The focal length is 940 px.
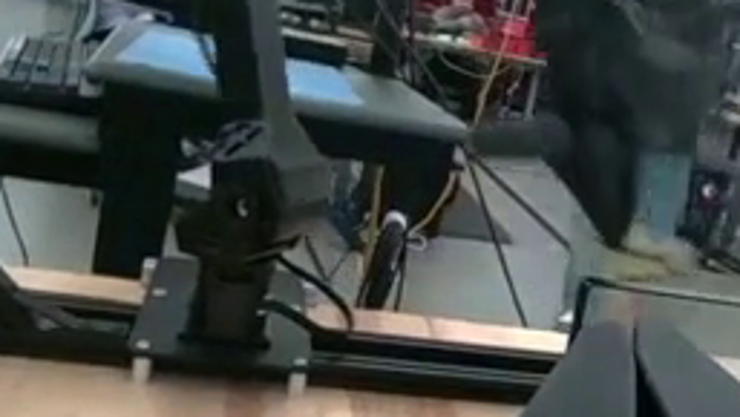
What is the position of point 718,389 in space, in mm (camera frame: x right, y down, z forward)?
(32, 17, 83)

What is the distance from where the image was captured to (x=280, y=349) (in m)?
0.735

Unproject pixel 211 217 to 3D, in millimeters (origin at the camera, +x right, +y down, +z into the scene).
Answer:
(-109, 6, 691)

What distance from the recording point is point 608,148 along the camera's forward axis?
1.829ft

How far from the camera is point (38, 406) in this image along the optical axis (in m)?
0.645

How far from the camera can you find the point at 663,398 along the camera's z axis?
80 millimetres

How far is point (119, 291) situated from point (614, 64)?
499mm

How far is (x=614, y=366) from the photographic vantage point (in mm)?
88

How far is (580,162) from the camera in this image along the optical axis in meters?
0.552

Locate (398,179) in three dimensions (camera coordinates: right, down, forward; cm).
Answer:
(5.3, -4.7, 152.4)

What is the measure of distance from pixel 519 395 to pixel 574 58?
0.323 meters

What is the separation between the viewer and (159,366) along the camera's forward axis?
71.6 cm

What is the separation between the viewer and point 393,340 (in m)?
0.809

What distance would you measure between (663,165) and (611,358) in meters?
0.514

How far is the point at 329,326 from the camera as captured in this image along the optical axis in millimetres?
815
